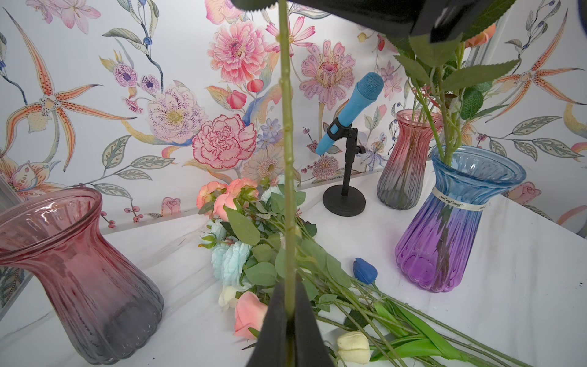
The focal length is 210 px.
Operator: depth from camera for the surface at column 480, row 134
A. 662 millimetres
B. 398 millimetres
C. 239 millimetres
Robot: A
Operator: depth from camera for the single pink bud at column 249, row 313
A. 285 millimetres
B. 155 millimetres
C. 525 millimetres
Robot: A
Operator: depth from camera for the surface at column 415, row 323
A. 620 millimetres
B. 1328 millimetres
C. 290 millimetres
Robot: C
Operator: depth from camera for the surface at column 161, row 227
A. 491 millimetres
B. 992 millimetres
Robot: A
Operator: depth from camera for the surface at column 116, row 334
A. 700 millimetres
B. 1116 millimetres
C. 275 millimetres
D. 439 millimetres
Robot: C
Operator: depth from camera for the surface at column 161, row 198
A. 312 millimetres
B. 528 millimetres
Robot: B
